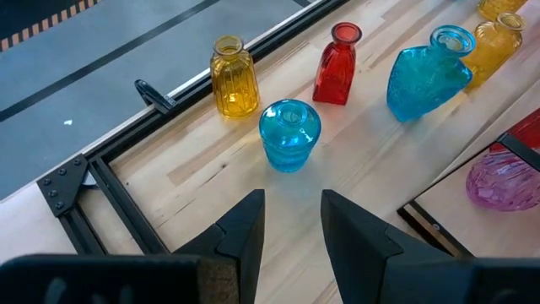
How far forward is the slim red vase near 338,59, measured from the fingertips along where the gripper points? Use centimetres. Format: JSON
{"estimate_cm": 27.8}

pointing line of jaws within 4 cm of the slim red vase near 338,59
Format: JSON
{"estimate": false}

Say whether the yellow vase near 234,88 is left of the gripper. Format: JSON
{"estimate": true}

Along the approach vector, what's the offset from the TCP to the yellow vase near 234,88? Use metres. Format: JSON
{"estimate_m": 0.266}

